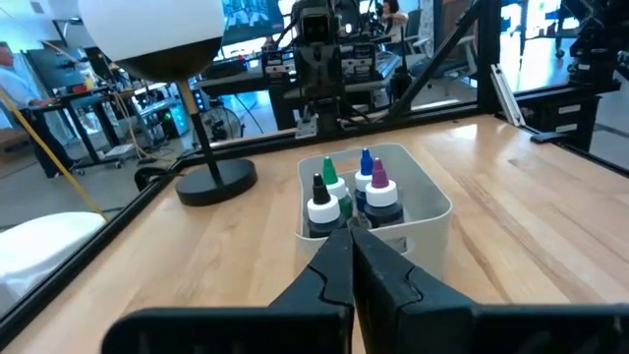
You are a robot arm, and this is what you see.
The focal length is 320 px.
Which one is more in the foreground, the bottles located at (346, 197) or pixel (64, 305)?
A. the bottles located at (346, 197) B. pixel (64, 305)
A. the bottles located at (346, 197)
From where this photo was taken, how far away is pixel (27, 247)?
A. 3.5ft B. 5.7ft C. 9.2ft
A. 3.5ft
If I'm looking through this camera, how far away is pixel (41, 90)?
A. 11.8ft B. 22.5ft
A. 11.8ft
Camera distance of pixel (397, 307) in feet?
0.2ft.
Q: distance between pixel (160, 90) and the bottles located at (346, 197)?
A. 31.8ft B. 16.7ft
B. 16.7ft
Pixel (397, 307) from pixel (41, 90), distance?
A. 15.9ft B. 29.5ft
A. 15.9ft
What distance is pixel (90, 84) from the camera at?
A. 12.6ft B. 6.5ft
A. 12.6ft
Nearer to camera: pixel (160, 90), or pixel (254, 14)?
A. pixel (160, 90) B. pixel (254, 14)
B. pixel (254, 14)
